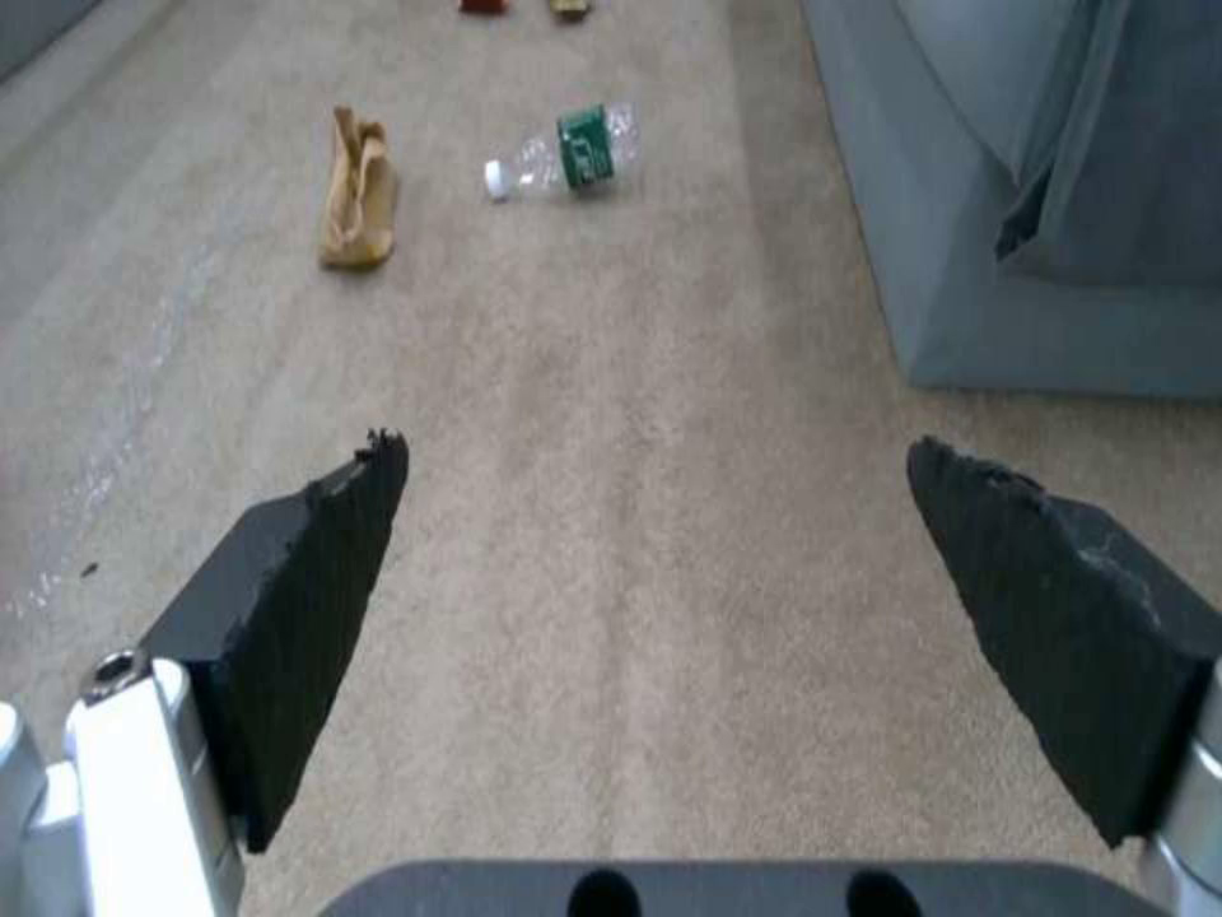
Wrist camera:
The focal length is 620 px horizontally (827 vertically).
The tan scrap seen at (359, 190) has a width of 7 centimeters.
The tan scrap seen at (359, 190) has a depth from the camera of 69 centimeters.
